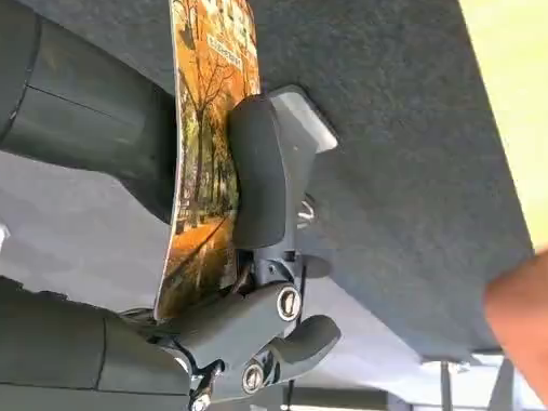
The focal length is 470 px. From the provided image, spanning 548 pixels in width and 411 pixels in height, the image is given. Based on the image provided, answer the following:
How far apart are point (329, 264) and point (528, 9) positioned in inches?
85.88

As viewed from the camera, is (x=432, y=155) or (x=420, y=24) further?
(x=432, y=155)

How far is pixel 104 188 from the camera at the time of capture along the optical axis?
198.3 centimetres

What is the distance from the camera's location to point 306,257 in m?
2.35

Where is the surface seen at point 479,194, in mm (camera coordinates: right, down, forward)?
(724, -39, 1706)

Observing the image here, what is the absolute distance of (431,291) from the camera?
8.313 feet

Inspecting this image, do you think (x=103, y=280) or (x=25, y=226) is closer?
(x=25, y=226)

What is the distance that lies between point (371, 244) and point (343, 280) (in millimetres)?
472

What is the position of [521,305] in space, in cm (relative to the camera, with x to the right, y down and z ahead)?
(23.9, 9.7, 46.6)

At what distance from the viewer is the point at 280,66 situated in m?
1.29

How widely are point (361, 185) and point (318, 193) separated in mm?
172

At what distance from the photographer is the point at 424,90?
1312mm

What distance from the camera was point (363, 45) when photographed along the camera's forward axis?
3.951ft

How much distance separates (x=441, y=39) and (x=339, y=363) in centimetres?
350.1

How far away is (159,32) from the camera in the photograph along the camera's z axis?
1.24 meters

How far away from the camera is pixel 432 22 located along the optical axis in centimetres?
113.0

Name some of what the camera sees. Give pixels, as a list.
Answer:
- card (204, 149)
